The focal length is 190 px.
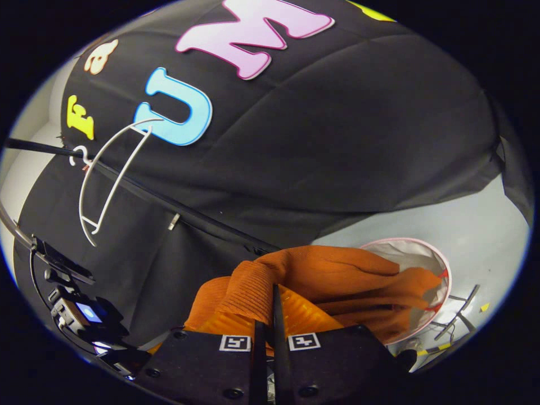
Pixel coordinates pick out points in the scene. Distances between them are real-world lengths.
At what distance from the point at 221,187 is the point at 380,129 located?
68.6cm

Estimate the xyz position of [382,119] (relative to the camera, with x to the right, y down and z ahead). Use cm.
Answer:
(33.6, -28.1, 40.5)

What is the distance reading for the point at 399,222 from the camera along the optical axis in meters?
0.784

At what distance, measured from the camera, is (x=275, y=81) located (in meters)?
0.372

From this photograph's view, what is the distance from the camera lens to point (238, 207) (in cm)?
92.9

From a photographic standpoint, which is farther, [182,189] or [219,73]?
[182,189]

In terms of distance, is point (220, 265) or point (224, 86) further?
point (220, 265)

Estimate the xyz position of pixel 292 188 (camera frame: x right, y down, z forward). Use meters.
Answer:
(0.095, -0.065, 0.747)

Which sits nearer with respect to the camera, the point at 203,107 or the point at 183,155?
the point at 203,107

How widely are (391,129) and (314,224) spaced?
2.661 ft

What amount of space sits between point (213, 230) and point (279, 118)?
0.837m

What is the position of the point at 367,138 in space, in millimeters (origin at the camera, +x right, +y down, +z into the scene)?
(311, -231, 480)

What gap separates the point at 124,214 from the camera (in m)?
0.751

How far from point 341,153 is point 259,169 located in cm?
30.9

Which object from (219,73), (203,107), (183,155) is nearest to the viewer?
(219,73)

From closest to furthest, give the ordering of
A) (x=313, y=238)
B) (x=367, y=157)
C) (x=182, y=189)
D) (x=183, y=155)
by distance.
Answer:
(x=367, y=157) → (x=183, y=155) → (x=182, y=189) → (x=313, y=238)

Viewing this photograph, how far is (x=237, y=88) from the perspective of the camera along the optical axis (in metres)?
0.399

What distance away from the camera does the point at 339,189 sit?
714 mm

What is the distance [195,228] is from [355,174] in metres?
0.922

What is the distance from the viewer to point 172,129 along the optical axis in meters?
0.524

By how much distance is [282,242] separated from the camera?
1156mm

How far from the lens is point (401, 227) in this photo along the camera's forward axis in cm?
76.2

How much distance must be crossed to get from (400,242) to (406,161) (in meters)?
0.351
